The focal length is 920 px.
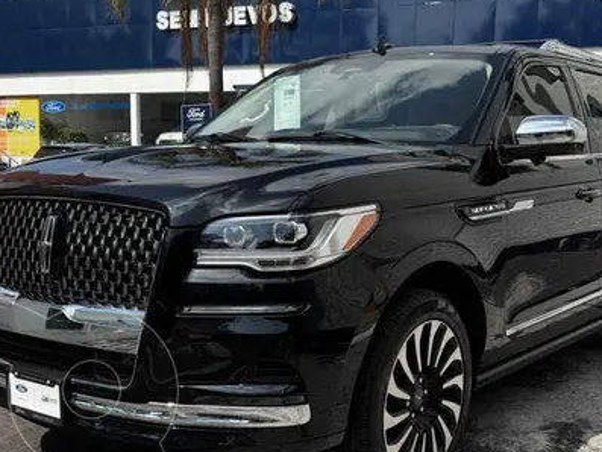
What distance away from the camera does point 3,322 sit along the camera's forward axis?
139 inches

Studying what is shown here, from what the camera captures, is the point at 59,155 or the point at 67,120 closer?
the point at 59,155

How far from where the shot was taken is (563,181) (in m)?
4.70

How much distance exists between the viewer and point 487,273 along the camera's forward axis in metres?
3.95

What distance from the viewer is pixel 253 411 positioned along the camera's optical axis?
9.85ft

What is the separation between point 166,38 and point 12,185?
21586 mm

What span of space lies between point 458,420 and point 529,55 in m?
2.04

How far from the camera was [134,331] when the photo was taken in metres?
3.10

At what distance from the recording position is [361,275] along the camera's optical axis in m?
3.19

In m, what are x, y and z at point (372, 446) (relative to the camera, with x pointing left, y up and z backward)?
(-0.26, -0.80, -3.28)

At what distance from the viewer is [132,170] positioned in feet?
11.5

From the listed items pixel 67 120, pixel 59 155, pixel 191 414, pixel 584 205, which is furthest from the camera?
pixel 67 120

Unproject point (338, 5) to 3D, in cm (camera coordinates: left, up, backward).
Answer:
(-88, 506, -2136)

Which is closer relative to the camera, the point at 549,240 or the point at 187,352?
the point at 187,352

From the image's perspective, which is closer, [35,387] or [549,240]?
[35,387]

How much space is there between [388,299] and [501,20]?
1694cm

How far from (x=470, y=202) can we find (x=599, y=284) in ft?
5.78

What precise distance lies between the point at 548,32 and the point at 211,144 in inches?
617

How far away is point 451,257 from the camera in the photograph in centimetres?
365

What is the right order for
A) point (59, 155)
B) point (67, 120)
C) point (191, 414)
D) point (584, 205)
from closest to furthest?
point (191, 414)
point (59, 155)
point (584, 205)
point (67, 120)

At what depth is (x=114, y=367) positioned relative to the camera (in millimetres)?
3154

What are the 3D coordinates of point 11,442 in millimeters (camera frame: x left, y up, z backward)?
(1382, -1033, -4396)

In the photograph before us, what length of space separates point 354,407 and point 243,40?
66.8ft
